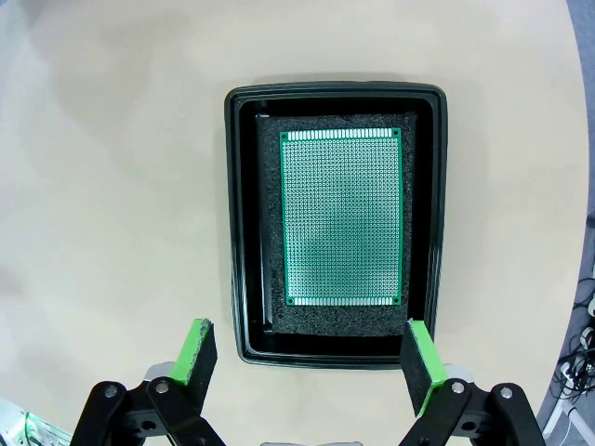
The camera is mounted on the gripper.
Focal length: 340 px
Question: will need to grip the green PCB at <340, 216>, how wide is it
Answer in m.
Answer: 0.078 metres

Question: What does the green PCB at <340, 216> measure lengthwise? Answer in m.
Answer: 0.118 metres

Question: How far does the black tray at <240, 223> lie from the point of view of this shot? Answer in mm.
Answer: 214 millimetres

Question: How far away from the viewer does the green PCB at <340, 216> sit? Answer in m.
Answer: 0.218 metres

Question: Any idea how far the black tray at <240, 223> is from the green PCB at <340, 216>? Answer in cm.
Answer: 6.5 centimetres

